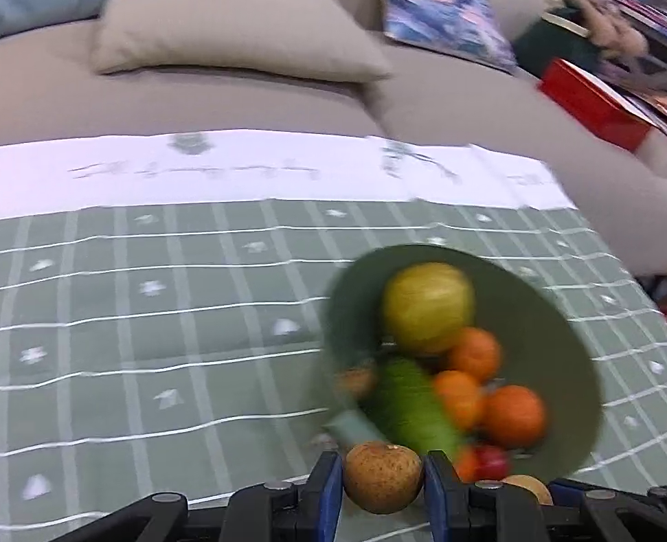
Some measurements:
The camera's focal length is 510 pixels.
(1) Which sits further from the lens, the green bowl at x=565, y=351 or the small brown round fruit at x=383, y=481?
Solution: The green bowl is the farther one.
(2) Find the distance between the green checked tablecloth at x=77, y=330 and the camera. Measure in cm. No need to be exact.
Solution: Roughly 34 centimeters from the viewpoint.
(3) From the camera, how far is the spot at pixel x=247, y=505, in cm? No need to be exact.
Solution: It's about 9 centimeters away.
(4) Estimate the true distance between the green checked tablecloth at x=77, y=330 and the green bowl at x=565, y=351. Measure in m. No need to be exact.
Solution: They're about 0.36 meters apart.
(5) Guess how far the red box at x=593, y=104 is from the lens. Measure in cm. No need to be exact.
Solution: Depth: 100 centimeters.
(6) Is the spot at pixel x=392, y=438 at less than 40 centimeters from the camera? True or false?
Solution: True.
